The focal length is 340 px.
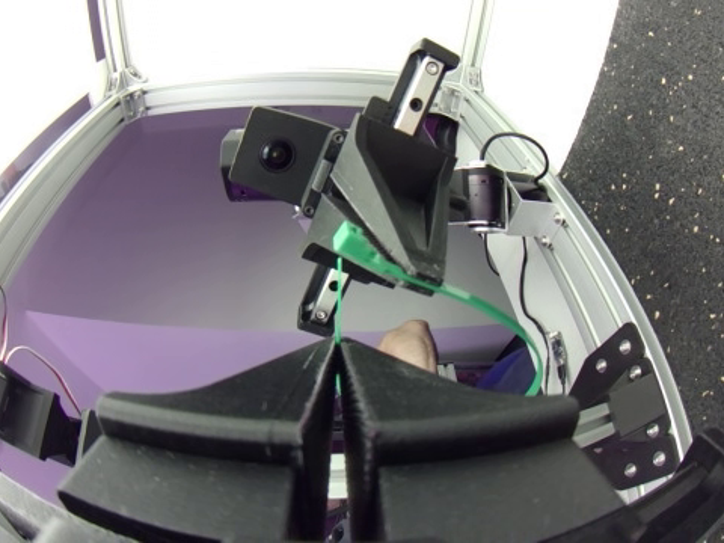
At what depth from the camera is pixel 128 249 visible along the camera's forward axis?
5.028ft

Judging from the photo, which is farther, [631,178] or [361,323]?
[361,323]

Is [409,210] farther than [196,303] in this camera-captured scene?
No

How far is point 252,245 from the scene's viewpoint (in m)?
1.67

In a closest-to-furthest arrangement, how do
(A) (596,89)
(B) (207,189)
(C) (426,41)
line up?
(C) (426,41)
(A) (596,89)
(B) (207,189)

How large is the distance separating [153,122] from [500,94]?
3111mm

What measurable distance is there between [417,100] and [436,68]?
0.061 ft

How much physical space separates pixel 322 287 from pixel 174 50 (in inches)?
26.65

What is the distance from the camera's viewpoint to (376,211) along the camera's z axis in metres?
0.10

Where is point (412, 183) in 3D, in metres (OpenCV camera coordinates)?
(0.022, -0.038, 0.143)

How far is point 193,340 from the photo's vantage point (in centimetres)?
133.6

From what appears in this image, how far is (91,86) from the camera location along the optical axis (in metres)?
0.45

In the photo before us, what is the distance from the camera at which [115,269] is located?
144.1 cm

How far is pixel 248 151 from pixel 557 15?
0.48 m

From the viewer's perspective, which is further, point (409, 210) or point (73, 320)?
point (73, 320)

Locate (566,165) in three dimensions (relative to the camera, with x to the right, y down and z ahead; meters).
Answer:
(0.268, -0.134, 0.374)

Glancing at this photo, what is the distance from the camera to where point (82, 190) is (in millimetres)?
1812

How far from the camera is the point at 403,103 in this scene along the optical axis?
145 mm

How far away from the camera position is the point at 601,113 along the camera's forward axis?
0.960ft

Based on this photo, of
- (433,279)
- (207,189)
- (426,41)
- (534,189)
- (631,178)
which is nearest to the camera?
(433,279)

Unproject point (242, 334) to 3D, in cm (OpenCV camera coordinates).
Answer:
(-49.6, 26.5, 135.3)

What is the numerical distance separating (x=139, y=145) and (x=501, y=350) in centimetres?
302.7

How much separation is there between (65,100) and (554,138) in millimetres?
814
